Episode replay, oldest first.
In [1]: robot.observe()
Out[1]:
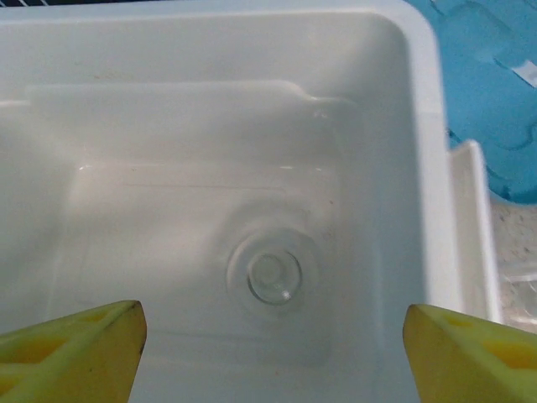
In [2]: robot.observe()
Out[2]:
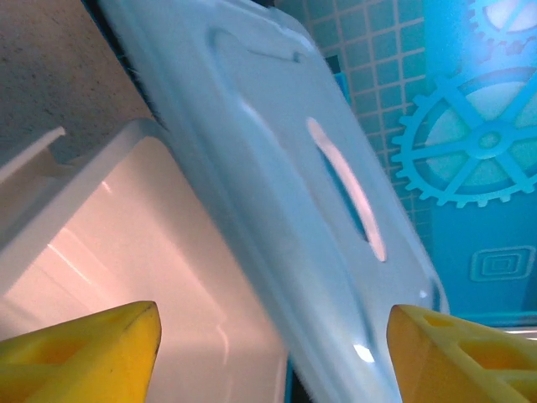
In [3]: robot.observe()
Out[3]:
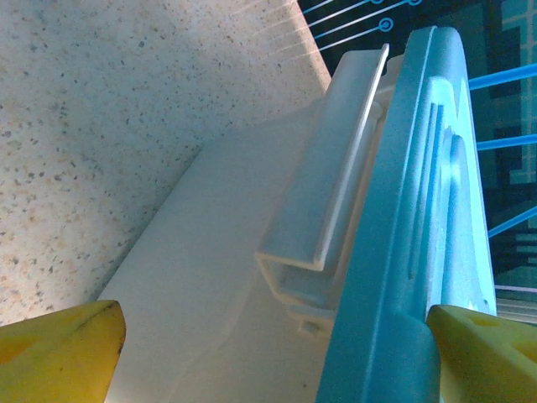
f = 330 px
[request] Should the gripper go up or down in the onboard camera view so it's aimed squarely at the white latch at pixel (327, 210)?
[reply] up
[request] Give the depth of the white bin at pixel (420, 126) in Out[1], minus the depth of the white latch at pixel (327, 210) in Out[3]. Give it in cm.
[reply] 3.2 cm
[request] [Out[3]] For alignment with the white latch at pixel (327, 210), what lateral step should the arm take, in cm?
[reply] 1.7 cm to the right
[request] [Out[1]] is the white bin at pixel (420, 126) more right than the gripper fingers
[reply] yes
